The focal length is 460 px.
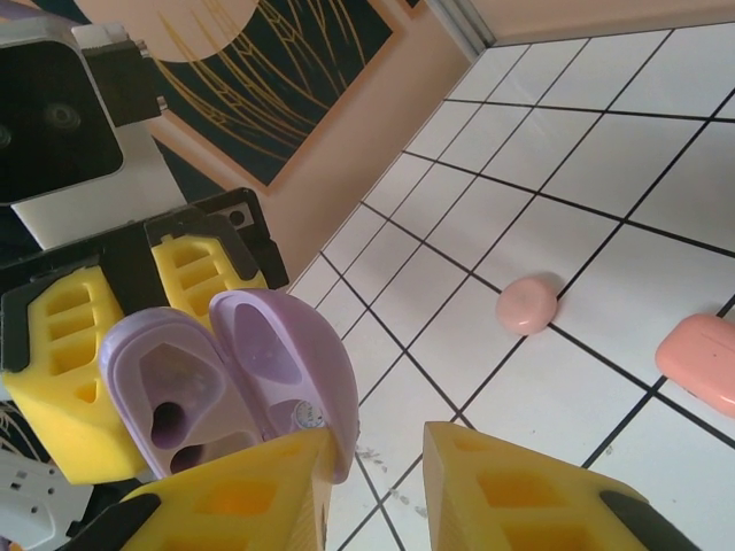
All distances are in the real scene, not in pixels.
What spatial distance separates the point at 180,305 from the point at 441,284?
369mm

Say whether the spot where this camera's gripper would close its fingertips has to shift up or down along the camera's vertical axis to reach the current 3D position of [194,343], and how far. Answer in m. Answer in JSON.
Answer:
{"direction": "up", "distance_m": 0.022}

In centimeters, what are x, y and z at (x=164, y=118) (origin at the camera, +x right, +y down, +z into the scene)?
(-28.3, -22.6, 62.9)

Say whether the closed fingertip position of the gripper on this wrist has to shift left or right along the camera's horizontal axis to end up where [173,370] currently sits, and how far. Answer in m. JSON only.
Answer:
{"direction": "left", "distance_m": 0.039}

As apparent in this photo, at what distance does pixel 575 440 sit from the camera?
29.1 cm

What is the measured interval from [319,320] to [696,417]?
0.853 ft

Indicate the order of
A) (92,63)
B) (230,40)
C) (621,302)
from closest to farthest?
(92,63) < (621,302) < (230,40)

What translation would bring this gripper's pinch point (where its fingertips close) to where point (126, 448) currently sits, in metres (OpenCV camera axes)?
(-0.052, 0.001, 0.001)

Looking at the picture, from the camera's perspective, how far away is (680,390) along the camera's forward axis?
0.264 metres

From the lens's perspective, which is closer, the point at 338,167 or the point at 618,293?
the point at 618,293

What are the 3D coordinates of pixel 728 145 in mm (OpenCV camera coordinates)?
(261, -98, 324)

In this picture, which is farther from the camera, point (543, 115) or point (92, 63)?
point (543, 115)

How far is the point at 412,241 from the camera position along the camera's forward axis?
1.791ft

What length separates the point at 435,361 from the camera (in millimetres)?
415

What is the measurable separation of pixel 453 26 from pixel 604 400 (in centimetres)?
63.5

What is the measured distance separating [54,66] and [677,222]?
366 millimetres

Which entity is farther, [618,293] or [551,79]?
[551,79]

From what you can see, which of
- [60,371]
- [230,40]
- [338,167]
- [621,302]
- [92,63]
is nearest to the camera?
[60,371]

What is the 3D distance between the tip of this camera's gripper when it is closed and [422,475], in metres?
0.294

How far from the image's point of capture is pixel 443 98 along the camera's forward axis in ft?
2.276

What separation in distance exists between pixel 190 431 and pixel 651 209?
1.199 ft

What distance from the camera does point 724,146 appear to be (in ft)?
1.071

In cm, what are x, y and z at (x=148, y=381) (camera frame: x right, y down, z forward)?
(-4.1, 1.9, 8.4)

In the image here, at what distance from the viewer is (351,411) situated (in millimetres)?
93

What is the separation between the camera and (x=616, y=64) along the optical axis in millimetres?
457

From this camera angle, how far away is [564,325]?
0.341m

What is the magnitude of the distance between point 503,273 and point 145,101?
1.098 ft
